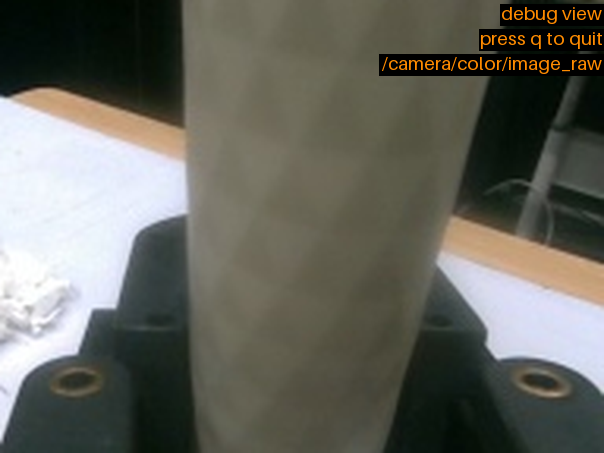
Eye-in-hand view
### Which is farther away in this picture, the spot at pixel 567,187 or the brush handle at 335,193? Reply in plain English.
It would be the spot at pixel 567,187.

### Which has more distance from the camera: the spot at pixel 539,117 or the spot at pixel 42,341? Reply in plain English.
The spot at pixel 539,117 is further.

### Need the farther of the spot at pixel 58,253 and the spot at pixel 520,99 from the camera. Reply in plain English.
Probably the spot at pixel 520,99.

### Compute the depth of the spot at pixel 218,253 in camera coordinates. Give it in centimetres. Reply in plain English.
6.2 cm from the camera.

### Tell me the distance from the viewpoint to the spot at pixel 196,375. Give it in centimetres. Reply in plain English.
The spot at pixel 196,375 sits about 7.4 cm away.

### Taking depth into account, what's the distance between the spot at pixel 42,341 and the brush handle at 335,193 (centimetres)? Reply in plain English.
Estimated: 35.4 cm.

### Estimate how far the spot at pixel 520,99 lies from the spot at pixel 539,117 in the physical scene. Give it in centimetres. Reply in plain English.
6.8 cm

